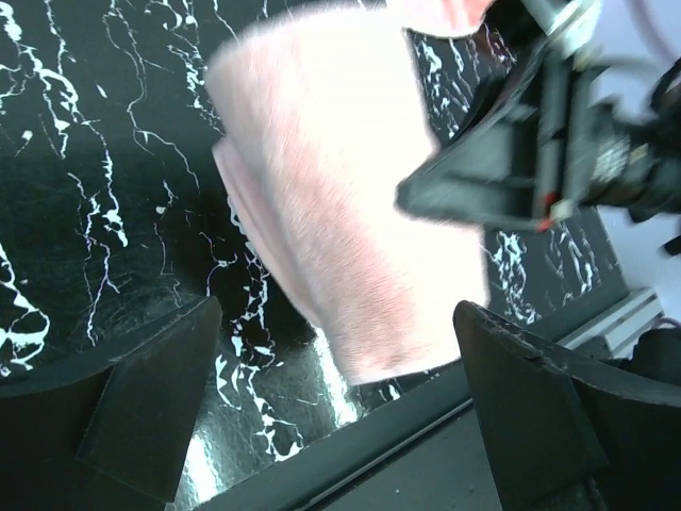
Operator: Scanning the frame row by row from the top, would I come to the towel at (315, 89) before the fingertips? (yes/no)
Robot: yes
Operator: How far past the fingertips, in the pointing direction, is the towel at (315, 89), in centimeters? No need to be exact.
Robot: 9
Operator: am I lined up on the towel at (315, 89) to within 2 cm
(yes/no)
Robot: no
